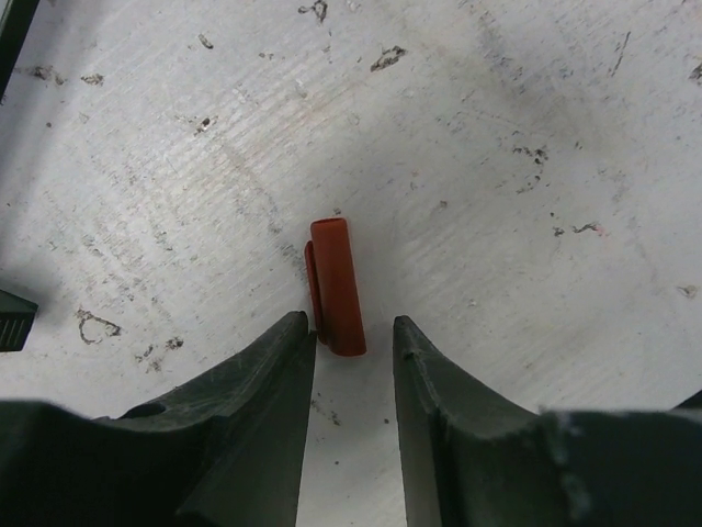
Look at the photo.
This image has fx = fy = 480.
The point at (540, 365) and the point at (437, 402): distance? Answer in cm. Use a full sentence. Answer: The point at (540, 365) and the point at (437, 402) sit about 9.8 centimetres from each other.
The point at (700, 71) and the point at (610, 338): distance? Answer in cm. Use a full sentence. Answer: The point at (700, 71) and the point at (610, 338) sit about 8.8 centimetres from each other.
The point at (89, 33) and the point at (463, 387): distance? Answer in cm. Use a full sentence. Answer: The point at (89, 33) and the point at (463, 387) sit about 13.5 centimetres from each other.
What is the depth value of the point at (610, 338)? Answer in cm. Use a full sentence. Answer: From the lens, the point at (610, 338) is about 15.9 centimetres away.
